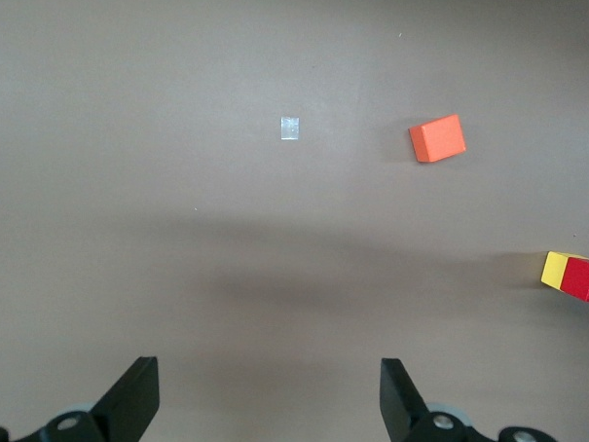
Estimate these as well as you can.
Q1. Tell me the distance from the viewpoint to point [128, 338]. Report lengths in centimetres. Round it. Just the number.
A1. 56

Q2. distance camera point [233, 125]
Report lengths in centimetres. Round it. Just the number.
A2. 51

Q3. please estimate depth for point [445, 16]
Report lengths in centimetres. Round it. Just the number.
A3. 50

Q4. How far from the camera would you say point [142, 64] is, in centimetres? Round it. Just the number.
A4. 50

